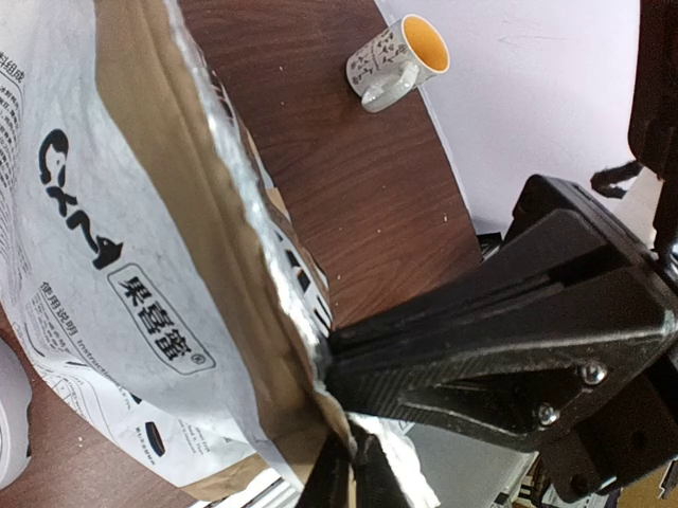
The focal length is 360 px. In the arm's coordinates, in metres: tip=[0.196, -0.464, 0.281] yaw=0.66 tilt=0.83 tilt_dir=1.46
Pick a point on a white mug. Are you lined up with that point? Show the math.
White mug: at (408, 53)
Spot straight below the gripper: (179, 350)
Offset right in the image ~ 0.189 m
Offset up in the image ~ 0.332 m
Image right, in the arm's axes = (cos(yaw), sin(yaw)) = (cos(0.66), sin(0.66)) = (0.790, 0.613)
Image up, in the arm's axes = (-sin(yaw), cos(yaw)) = (-0.613, 0.790)
Move = offset right * image right + offset up * image up = 0.189 * (0.790, 0.613) + 0.332 * (-0.613, 0.790) = (-0.054, 0.378) m
Target = tip + move = (0.196, -0.464) + (-0.054, 0.378) = (0.142, -0.086) m
Distance to move = sqrt((-0.054)**2 + 0.378**2) = 0.382 m
Lined up (within 0.02 m)? 0.382 >= 0.02, so no
